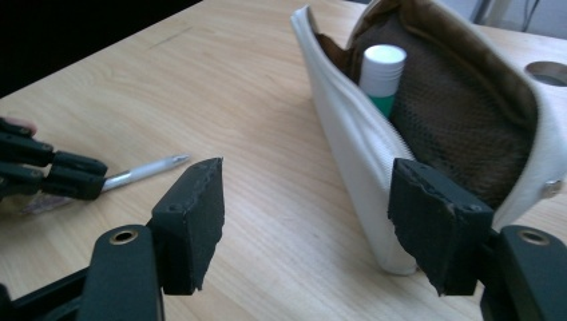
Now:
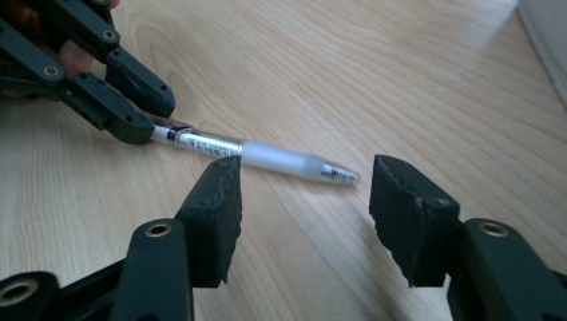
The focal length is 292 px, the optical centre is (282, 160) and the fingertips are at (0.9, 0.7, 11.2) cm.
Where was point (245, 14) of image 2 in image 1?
[141, 129]
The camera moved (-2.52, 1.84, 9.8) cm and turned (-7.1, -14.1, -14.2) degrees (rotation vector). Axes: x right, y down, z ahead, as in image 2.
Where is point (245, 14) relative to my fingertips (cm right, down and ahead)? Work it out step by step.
Same point in image 1: (141, 129)
Lens distortion: small
With the camera's turn undone = (141, 129) rotated by (7.1, 14.1, 14.2) degrees = (234, 72)
Parallax in y = 72 - 14 = 58 px
Pixels from centre = 72 - 160 = -88 px
Depth = (focal length × move down - pixels from centre × move ahead) / parallax = (292 × 1.84 - (-88) × 9.8) / 58 = (537.28 - (-862.4)) / 58 = 1399.68 / 58 = 24.1 cm
Right of the camera ≈ -3.1 cm
Down from the camera ≈ -12.2 cm
From the fingertips = (right, down, depth) - fingertips = (-3.1, -12.2, 24.1) - (0.9, 0.7, 11.2) = (-4.0, -12.9, 12.9) cm
Between the fingers? no
